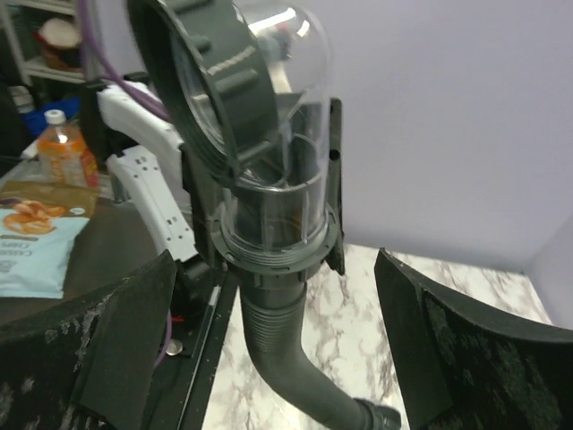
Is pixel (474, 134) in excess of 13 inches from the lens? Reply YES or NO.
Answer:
YES
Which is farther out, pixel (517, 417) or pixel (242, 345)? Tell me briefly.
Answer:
Probably pixel (242, 345).
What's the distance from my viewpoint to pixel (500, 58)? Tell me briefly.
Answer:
Looks like 23.7 inches.
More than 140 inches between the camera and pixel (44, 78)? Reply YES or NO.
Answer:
NO
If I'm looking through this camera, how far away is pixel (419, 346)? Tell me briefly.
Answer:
Its depth is about 3.9 inches.
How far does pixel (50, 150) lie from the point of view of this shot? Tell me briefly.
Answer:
Around 29.6 inches.
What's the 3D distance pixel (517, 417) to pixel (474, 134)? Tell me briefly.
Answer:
Just about 29.1 inches.
